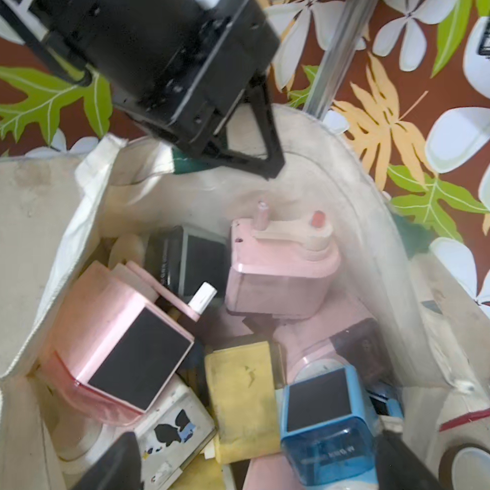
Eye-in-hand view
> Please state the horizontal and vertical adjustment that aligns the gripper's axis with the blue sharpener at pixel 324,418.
0.041 m to the right; 0.089 m down
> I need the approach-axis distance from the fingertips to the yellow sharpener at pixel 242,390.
0.122 m
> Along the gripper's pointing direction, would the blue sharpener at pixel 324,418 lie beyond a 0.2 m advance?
Nope
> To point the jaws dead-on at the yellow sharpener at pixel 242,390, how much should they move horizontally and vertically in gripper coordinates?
0.012 m to the left; 0.108 m down
